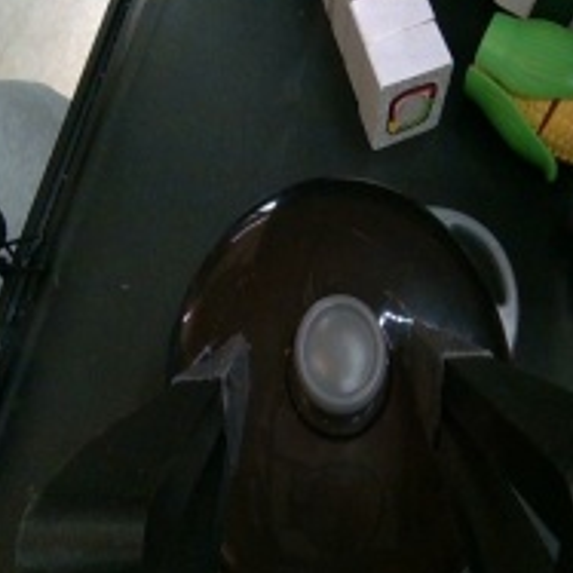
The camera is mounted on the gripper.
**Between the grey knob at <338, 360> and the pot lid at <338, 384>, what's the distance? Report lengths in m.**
Roughly 0.006 m in a straight line.

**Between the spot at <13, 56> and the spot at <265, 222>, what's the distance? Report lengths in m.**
Roughly 1.318 m in a straight line.

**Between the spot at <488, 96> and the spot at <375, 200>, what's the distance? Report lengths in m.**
Roughly 0.123 m in a straight line.

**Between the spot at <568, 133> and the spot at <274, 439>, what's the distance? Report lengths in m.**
Roughly 0.211 m in a straight line.

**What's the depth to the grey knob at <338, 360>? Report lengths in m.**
Around 0.162 m.

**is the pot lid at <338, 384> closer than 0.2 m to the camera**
yes

